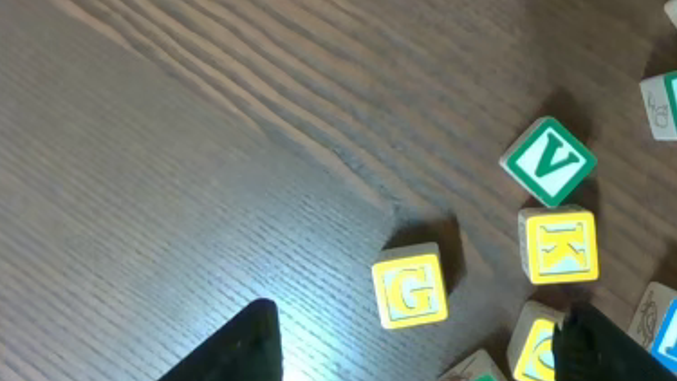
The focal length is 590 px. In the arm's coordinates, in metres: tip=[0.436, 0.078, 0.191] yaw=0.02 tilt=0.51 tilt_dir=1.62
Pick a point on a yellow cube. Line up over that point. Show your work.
Yellow cube: at (407, 268)
Going straight down, the gripper lands at: (418, 214)
Gap right in the image ≈ -0.004 m
Gap up in the image ≈ -0.021 m
Image right, in the arm's axes = (cos(yaw), sin(yaw)) = (cos(0.02), sin(0.02)) = (1.000, 0.020)
Image up, in the arm's axes = (-sin(yaw), cos(yaw)) = (-0.020, 1.000)
Move = gap right * image right + gap up * image up = -0.004 * (1.000, 0.020) + (-0.021) * (-0.020, 1.000) = (-0.004, -0.021) m
Target = tip + move = (0.436, 0.078) + (-0.004, -0.021) = (0.432, 0.057) m
Length of the move = sqrt((-0.004)^2 + (-0.021)^2) = 0.021 m
Lined up already (within 0.02 m)? 0.021 >= 0.02, so no
